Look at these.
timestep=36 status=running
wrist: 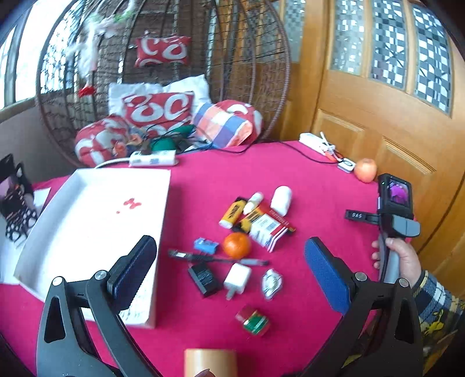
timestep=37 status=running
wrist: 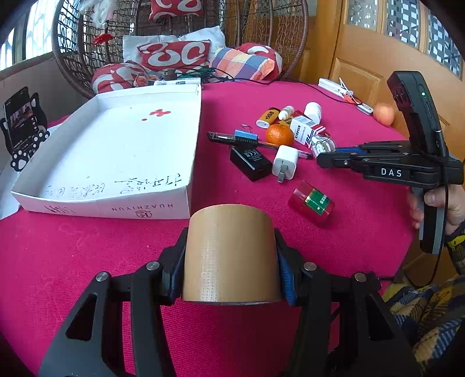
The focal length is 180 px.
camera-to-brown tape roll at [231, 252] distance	7 cm
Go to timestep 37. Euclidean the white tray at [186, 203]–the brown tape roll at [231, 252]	7 cm
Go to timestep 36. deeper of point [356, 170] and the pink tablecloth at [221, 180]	point [356, 170]
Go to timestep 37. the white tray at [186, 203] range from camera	14 cm
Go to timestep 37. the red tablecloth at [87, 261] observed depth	11 cm
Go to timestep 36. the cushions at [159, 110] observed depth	78 cm
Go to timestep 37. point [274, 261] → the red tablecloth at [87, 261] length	15 cm
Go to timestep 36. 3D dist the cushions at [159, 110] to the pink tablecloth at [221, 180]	61 cm
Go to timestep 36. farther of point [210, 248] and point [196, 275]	point [210, 248]
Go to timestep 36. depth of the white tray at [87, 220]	26 cm
